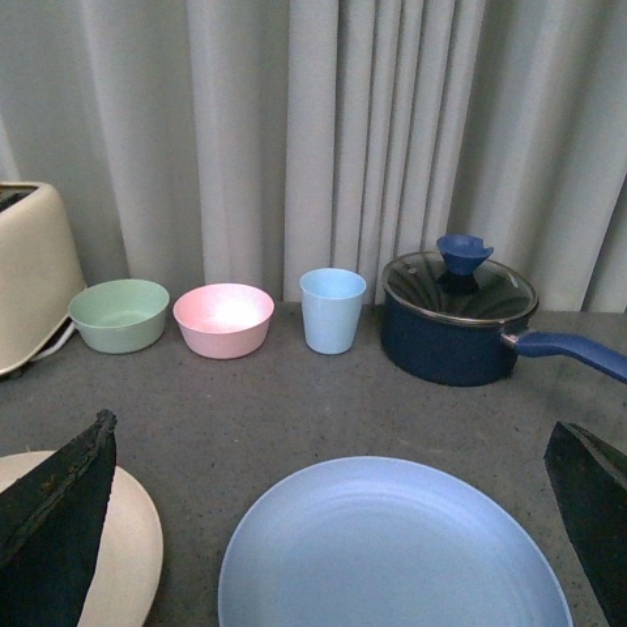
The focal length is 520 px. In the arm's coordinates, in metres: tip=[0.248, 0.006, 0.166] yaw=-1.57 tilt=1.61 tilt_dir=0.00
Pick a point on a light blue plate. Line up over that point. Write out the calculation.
Light blue plate: at (358, 541)
Where the gripper would land: below the picture
Gap right in the picture ≈ 0.040 m
Gap up in the picture ≈ 0.187 m
Picture right, in the arm's axes = (cos(yaw), sin(yaw)) = (cos(-1.57), sin(-1.57)) = (0.001, -1.000)
Picture up, in the arm's axes = (-sin(yaw), cos(yaw)) = (1.000, 0.001)
Move = gap right · picture right + gap up · picture up = 0.040 · (0.001, -1.000) + 0.187 · (1.000, 0.001) = (0.187, -0.040) m
New position = tip + move = (0.248, 0.006) + (0.187, -0.040) = (0.435, -0.034) m
Distance to move = √(0.187² + (-0.040)²) = 0.191 m
Lined up before moving (within 0.02 m)? 0.191 ≥ 0.02, so no
